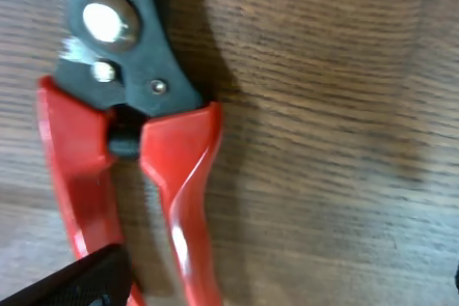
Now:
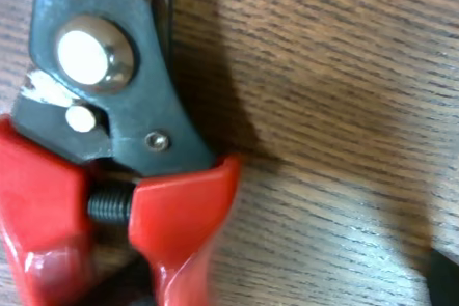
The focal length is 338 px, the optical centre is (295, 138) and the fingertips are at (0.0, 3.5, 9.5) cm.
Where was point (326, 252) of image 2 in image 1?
[314, 178]
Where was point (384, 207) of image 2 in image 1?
[355, 130]
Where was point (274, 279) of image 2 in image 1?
[274, 208]
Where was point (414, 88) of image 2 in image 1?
[359, 21]
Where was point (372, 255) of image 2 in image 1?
[354, 177]
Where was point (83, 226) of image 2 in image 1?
[106, 158]
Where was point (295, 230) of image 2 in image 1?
[283, 159]
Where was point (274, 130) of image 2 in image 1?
[253, 71]
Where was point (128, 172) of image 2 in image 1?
[138, 119]
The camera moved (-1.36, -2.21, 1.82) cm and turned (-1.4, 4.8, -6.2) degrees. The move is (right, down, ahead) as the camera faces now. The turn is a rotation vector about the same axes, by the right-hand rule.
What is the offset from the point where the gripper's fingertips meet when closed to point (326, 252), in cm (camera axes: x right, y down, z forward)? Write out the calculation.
Same point in image 1: (314, 178)
Lens distortion: small
With the camera's turn undone = (314, 178) rotated by (1.4, -4.8, 6.2) degrees = (282, 170)
Shift in y = 170 - 252 = -82 px
Pixels from centre = 170 - 138 = 32 px
Depth = (focal length * move down - pixels from centre * move ahead) / shift = (338 * (-2.21) - 32 * 1.82) / (-82) = (-746.98 - 58.24) / (-82) = -805.22 / (-82) = 9.8 cm
Right of the camera = (x - centre x) * depth / focal length = (326 - 295) * 9.8 / 338 = 0.9 cm
Down from the camera = (y - centre y) * depth / focal length = (252 - 138) * 9.8 / 338 = 3.3 cm
Offset = (right, down, depth) - fingertips = (0.9, 3.3, 9.8) - (0.0, 3.5, 9.5) = (0.9, -0.2, 0.3) cm
Between the fingers? yes
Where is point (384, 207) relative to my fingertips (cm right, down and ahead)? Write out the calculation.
Same point in image 1: (355, 130)
Lens distortion: small
With the camera's turn undone = (355, 130) rotated by (1.4, -4.8, 6.2) degrees = (327, 127)
Shift in y = 127 - 207 = -80 px
Pixels from centre = 127 - 138 = -11 px
Depth = (focal length * move down - pixels from centre * move ahead) / shift = (338 * (-2.21) - (-11) * 1.82) / (-80) = (-746.98 - (-20.02)) / (-80) = -726.96 / (-80) = 9.1 cm
Right of the camera = (x - centre x) * depth / focal length = (384 - 295) * 9.1 / 338 = 2.4 cm
Down from the camera = (y - centre y) * depth / focal length = (207 - 138) * 9.1 / 338 = 1.9 cm
Offset = (right, down, depth) - fingertips = (2.4, 1.9, 9.1) - (0.0, 3.5, 9.5) = (2.4, -1.6, -0.4) cm
Between the fingers? maybe
